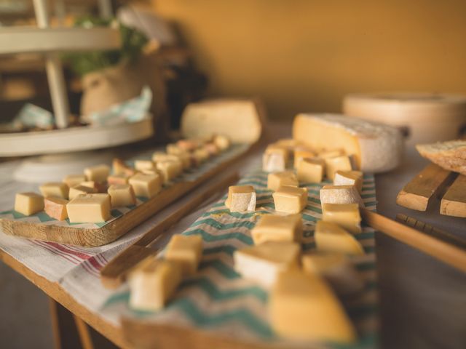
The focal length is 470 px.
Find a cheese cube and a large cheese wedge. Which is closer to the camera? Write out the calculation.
Cheese cube: at (308, 310), depth ≈ 21.9 cm
Large cheese wedge: at (351, 139), depth ≈ 45.5 cm
Compare the depths: 21.9 < 45.5
Closer to the camera: cheese cube
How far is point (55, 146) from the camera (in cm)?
46.3
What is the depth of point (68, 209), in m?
0.342
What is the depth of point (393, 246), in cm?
31.6
